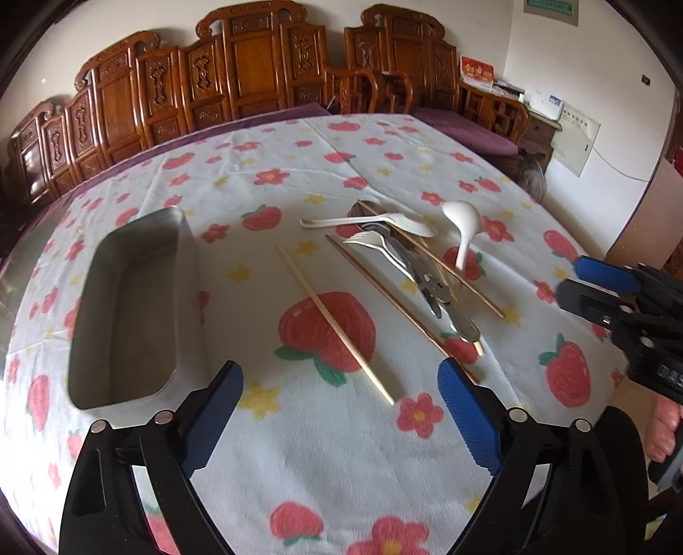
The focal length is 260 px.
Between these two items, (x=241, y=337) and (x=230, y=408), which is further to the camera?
(x=241, y=337)

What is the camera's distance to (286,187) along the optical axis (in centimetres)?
34.6

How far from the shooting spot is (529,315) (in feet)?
0.734

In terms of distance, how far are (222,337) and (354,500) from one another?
16.3cm

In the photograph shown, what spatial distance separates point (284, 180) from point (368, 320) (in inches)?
10.12

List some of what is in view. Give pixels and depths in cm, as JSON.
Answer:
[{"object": "metal tin", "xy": [132, 308], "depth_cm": 21.3}]

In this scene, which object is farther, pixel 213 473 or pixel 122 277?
pixel 122 277

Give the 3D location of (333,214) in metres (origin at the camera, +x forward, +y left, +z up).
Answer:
(0.306, 0.009, 0.090)

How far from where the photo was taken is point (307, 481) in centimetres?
14.0

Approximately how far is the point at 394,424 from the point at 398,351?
0.194ft

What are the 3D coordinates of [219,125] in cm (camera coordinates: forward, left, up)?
(91.7, 54.8, 74.3)

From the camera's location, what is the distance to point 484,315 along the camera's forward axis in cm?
22.3

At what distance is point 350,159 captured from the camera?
40.7 centimetres

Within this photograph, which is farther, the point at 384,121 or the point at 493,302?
the point at 384,121

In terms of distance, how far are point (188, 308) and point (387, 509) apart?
0.208 m

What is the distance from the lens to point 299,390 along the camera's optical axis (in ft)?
0.592

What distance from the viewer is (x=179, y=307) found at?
16.1 cm

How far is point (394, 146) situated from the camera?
45.7 cm
